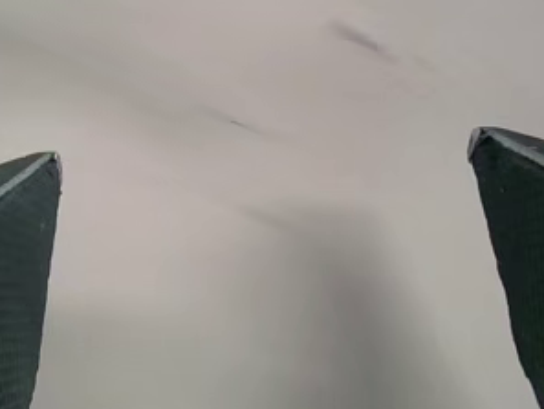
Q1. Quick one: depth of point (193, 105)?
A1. approximately 13.3 cm

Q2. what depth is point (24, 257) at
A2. approximately 8.2 cm

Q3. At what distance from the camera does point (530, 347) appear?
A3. approximately 9.1 cm

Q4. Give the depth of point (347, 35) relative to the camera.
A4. approximately 14.3 cm

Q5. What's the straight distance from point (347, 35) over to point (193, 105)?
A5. approximately 3.5 cm

